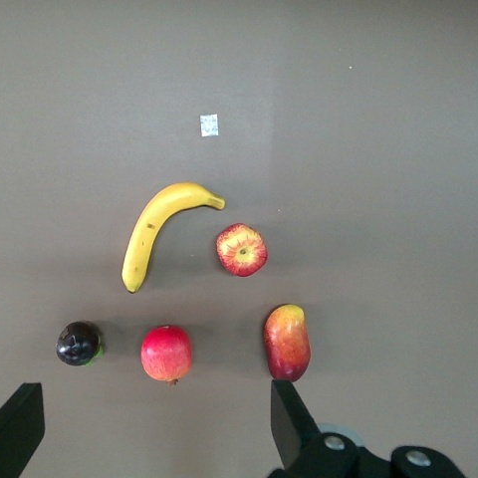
Horizontally in the photo, is the path from the banana at (144, 233) to the apple at (242, 250) to the right or to the left?
Answer:
right
Would a 200 millimeters advance of the gripper leave its fingertips short of the spot where they're even with the apple at (242, 250)? Write 1 for yes and 0 for no.
Answer:
1
